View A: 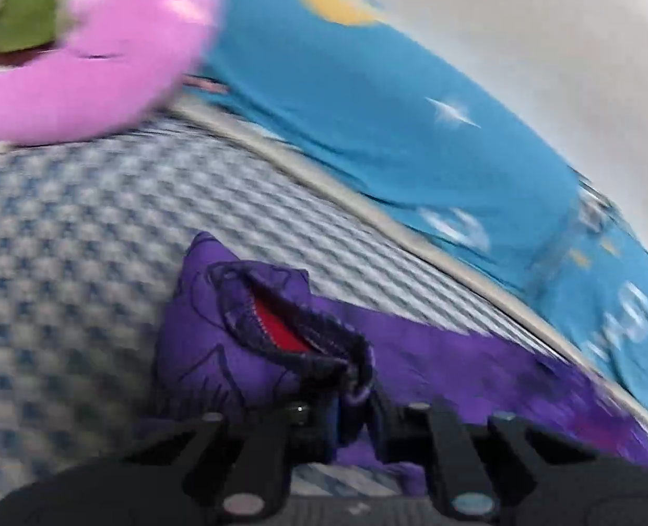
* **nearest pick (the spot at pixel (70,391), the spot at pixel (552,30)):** The spot at pixel (70,391).
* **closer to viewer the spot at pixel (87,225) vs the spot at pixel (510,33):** The spot at pixel (87,225).
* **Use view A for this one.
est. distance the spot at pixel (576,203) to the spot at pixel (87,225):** 488 mm.
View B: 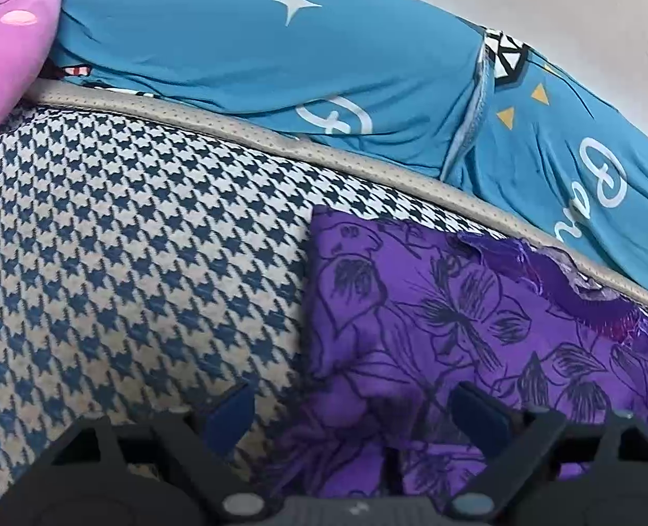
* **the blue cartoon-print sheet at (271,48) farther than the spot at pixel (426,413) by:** 143 mm.
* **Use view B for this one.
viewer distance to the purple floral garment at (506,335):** 250 mm.
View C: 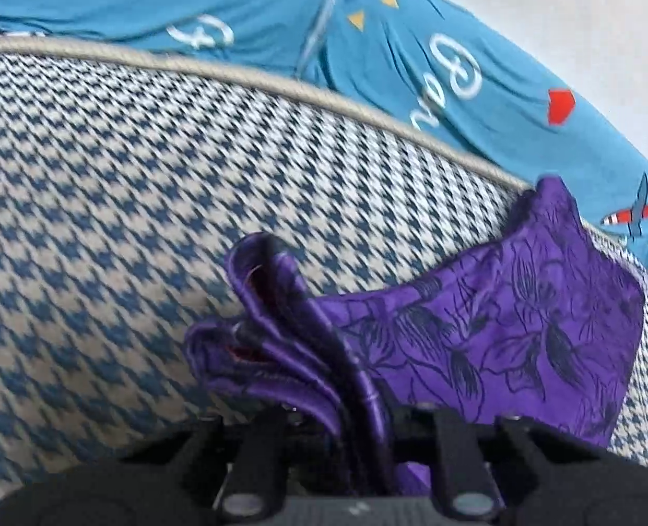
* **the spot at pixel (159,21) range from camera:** 339 mm.
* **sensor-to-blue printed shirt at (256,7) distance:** 351 mm.
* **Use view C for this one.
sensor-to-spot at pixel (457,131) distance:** 459 mm.
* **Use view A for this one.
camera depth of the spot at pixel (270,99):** 405 mm.
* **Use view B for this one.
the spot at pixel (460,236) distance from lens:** 308 mm.
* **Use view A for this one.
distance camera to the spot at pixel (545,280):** 417 mm.
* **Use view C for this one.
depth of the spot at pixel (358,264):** 285 mm.
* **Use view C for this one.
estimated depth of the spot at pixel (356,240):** 299 mm.
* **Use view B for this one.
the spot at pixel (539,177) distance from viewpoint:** 360 mm.
